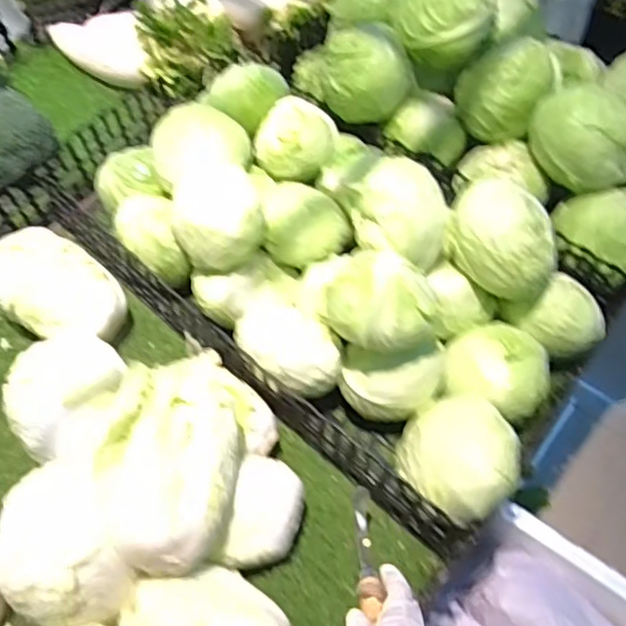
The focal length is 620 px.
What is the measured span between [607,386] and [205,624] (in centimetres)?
156.2

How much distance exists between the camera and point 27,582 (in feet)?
1.768

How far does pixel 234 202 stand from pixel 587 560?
2.378 ft

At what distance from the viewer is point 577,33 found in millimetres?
1822

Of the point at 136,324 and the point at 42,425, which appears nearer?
the point at 42,425

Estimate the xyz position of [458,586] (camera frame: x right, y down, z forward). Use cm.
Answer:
(21.2, 39.7, 92.2)

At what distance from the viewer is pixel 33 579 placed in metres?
0.539

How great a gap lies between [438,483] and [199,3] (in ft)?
2.711

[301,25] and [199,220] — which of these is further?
[301,25]

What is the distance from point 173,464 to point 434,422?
29.6 centimetres

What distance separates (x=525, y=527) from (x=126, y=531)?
24.80 inches

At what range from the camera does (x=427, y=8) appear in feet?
2.841

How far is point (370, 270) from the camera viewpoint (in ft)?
2.094

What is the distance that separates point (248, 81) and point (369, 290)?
0.419m

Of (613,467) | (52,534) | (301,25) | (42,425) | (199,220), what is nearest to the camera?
(52,534)

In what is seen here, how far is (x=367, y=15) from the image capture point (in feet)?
3.170

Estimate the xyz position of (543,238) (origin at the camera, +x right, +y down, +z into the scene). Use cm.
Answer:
(26.5, -8.6, 71.3)

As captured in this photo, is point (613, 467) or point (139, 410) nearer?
point (139, 410)

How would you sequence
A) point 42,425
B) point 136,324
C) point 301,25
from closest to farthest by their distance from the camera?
point 42,425, point 136,324, point 301,25

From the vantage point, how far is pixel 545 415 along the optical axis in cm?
80.6

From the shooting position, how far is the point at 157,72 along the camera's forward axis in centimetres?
96.9

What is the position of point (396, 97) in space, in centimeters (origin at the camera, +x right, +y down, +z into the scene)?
(12.6, -32.8, 92.5)

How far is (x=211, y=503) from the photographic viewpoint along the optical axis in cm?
57.1
